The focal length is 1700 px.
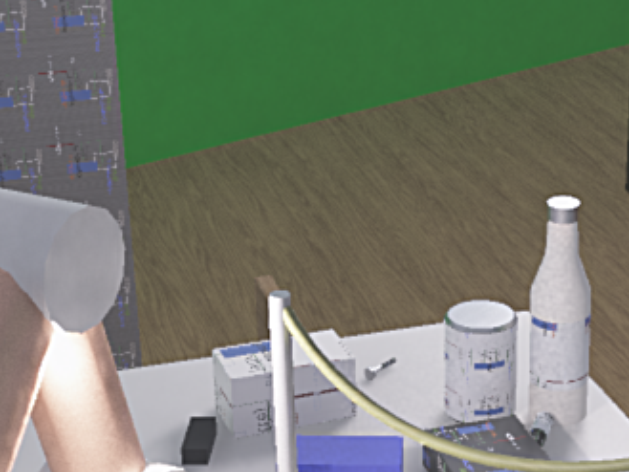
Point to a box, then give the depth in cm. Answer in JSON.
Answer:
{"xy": [253, 385], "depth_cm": 168.8}

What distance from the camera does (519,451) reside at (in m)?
1.574

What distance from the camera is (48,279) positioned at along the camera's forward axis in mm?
1087

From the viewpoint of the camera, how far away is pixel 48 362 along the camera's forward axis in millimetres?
1149

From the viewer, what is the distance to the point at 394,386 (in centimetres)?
179.5

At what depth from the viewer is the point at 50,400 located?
1.170 m

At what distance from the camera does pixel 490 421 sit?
64.26 inches

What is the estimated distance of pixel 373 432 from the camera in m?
1.703
